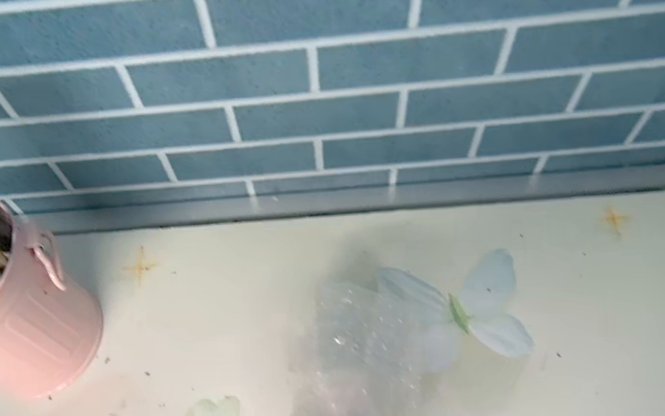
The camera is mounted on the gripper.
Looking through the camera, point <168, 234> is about 41.4 cm away.
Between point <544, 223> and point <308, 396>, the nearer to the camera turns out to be point <308, 396>.
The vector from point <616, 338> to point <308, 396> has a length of 22.5 cm.
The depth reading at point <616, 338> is 36.8 cm.
